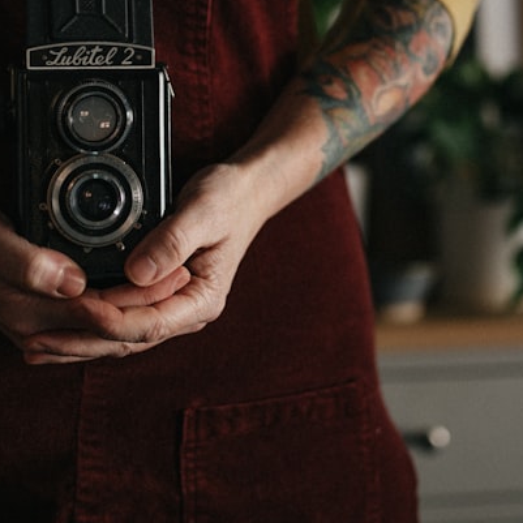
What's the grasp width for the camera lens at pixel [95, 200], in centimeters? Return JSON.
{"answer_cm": 4.9}

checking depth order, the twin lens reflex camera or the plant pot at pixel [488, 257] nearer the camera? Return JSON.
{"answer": "twin lens reflex camera"}

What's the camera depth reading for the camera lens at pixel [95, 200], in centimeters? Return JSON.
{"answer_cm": 92.1}

